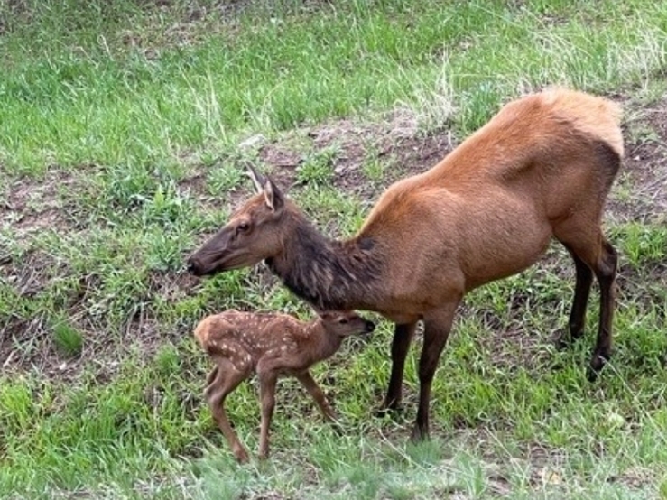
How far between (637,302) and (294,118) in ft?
17.2

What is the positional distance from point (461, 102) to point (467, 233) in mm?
5580

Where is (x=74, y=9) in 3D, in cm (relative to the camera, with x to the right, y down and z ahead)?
(-302, -281, 3172)

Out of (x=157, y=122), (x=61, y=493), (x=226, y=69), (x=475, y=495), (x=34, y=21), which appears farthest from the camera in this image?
(x=34, y=21)

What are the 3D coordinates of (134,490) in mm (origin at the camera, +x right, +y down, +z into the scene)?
(-1021, 1231, 13915)

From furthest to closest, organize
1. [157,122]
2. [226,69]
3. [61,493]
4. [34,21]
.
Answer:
[34,21], [226,69], [157,122], [61,493]

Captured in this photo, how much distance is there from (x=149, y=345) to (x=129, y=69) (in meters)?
10.6

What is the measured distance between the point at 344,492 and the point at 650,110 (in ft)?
24.0

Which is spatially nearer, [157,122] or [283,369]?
[283,369]

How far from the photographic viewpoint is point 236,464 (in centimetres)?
1451

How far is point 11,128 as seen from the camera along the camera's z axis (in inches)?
914

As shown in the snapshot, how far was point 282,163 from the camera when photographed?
786 inches

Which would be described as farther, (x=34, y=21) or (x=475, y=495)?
(x=34, y=21)

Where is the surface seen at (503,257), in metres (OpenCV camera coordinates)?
(0.94, 0.04, 14.98)

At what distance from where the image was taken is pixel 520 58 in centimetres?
2183

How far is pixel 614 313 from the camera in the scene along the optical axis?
16.5m

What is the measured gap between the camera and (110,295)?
1805 cm

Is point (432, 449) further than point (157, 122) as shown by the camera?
No

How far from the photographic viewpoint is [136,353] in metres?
17.3

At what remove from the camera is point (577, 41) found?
72.9ft

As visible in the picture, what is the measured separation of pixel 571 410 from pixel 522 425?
0.35m

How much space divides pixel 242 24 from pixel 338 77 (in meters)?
6.47

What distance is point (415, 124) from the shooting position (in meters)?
20.1
